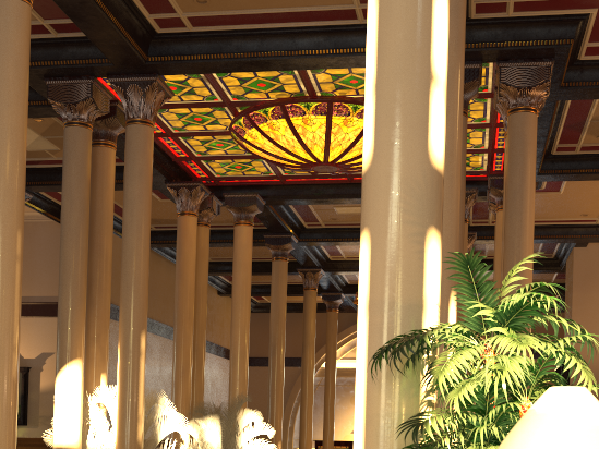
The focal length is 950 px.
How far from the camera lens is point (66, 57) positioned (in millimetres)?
12358

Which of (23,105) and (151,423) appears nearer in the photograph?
(23,105)

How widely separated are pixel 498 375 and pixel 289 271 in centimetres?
2282

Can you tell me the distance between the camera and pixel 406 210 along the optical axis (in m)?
3.98

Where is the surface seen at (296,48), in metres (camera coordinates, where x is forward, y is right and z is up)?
(11.85, -0.07, 2.00)

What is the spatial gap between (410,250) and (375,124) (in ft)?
1.83

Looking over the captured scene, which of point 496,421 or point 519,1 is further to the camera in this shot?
point 519,1

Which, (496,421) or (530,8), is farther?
(530,8)

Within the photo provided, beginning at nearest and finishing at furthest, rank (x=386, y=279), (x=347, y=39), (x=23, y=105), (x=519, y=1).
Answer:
(x=386, y=279), (x=23, y=105), (x=519, y=1), (x=347, y=39)

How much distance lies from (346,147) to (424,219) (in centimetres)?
1055

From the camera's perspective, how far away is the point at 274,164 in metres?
16.0

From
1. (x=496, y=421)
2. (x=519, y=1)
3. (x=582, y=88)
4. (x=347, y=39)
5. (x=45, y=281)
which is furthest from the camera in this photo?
(x=45, y=281)

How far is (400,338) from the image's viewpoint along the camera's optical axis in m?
3.69

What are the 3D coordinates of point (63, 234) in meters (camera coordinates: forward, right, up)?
(12.42, -3.00, -0.16)

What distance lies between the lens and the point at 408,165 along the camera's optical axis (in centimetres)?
403

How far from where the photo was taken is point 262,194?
18401 millimetres

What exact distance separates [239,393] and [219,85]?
6.09 metres

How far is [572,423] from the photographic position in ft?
8.20

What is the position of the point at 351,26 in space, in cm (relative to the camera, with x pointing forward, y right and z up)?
(1166, 57, 221)

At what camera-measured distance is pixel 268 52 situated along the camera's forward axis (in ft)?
39.1

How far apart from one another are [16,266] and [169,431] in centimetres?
421

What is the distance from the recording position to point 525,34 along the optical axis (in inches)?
448

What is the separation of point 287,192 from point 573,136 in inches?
215
